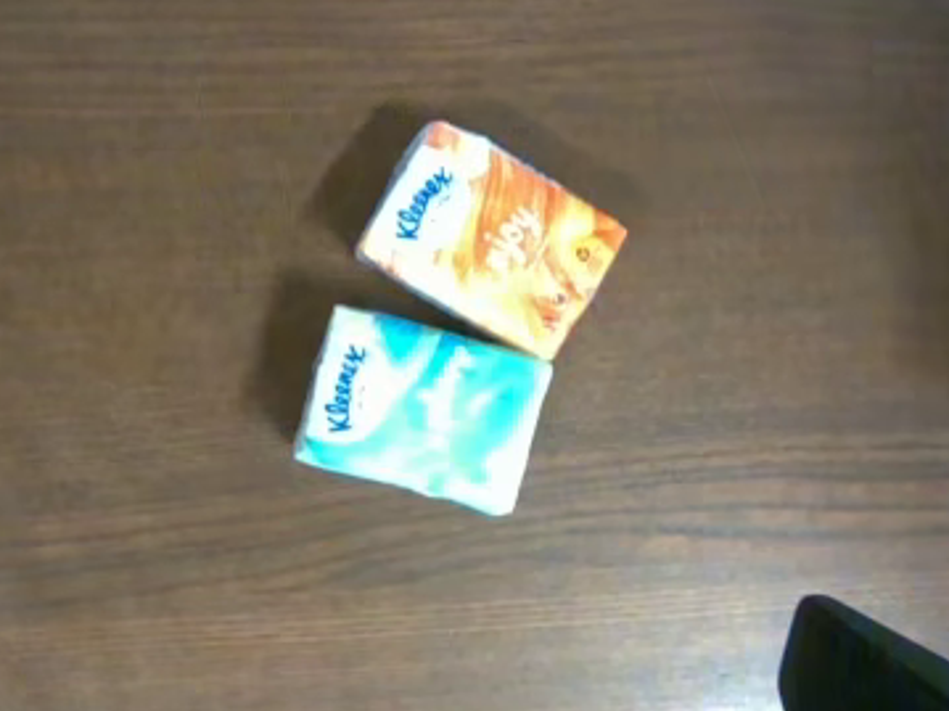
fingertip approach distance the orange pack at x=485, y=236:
7.8 in
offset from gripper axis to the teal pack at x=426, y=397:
Right: 0.8 in and down: 2.4 in
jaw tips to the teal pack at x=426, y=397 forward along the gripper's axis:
6.6 in
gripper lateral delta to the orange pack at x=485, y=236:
Right: 1.5 in
